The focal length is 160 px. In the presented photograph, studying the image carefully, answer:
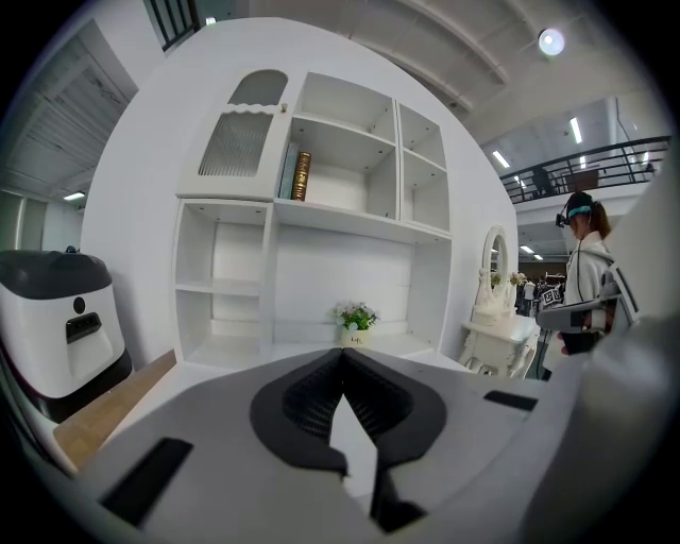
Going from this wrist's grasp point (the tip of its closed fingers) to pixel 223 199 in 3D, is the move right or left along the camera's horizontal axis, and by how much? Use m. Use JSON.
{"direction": "left", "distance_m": 0.322}

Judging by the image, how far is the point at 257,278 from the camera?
607mm

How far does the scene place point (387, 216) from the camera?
0.56 meters

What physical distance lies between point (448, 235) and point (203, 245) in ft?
3.11

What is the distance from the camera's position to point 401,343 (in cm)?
68.1

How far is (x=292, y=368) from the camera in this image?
0.263 feet

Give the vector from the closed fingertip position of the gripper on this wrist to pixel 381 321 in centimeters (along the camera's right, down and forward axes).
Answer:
(20.0, 19.3, 67.8)

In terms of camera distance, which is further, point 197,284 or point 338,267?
point 338,267

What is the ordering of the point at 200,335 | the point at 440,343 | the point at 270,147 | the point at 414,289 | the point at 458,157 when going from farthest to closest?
the point at 458,157
the point at 414,289
the point at 440,343
the point at 200,335
the point at 270,147

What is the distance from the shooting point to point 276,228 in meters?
0.52

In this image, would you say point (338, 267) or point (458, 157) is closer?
point (338, 267)

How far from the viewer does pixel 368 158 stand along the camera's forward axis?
0.59 metres

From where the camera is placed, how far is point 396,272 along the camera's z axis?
0.80m

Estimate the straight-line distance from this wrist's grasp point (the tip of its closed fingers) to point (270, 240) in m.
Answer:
0.41

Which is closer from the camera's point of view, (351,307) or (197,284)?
(197,284)

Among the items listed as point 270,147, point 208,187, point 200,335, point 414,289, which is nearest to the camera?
point 208,187

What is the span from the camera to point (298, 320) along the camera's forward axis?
0.67 m

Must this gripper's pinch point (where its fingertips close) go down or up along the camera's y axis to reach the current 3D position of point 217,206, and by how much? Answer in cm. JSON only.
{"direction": "up", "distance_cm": 24.2}

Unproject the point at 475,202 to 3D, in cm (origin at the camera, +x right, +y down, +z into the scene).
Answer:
(108.8, -57.6, 101.6)

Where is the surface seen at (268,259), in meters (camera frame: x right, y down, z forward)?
(-0.203, -0.038, 0.423)

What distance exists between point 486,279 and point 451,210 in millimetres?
895

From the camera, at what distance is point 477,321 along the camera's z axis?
1006 millimetres

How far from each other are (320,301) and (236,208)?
1.565 ft

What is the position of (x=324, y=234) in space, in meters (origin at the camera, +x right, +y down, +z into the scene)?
(-0.072, -0.170, 0.685)

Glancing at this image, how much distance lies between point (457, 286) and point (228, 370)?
1.29 metres

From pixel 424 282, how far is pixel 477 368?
1.37 m

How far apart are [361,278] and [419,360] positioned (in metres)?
0.43
